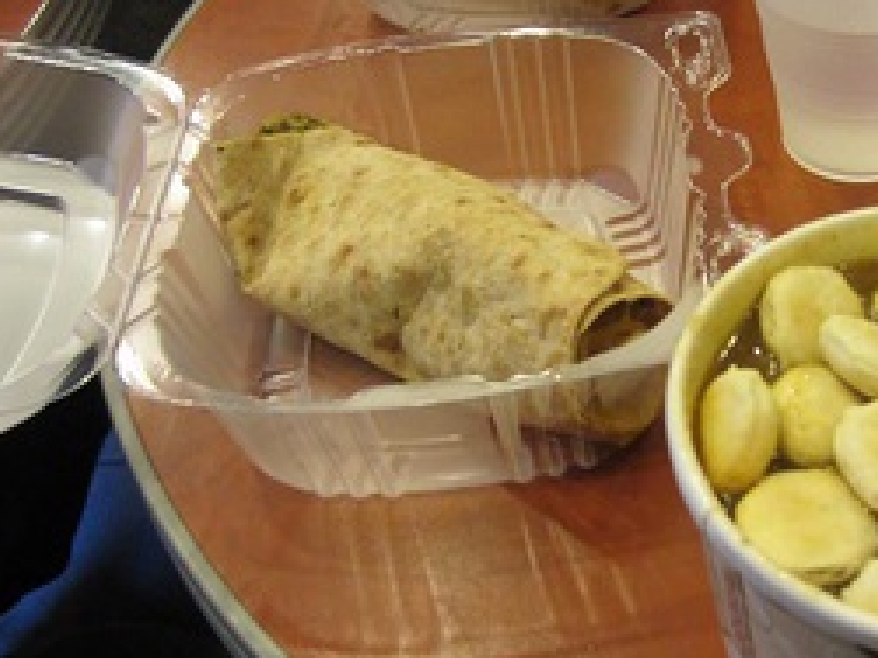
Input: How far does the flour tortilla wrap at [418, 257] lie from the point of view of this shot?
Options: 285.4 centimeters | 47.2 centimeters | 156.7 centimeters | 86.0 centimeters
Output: 47.2 centimeters
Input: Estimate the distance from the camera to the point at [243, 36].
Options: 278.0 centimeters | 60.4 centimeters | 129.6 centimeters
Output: 60.4 centimeters
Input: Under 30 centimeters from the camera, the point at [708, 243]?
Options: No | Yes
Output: No
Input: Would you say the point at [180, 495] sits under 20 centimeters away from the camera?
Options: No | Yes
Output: No
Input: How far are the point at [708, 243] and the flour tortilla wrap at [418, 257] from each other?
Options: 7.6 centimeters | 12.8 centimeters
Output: 7.6 centimeters
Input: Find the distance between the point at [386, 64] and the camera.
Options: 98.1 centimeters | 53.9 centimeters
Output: 53.9 centimeters
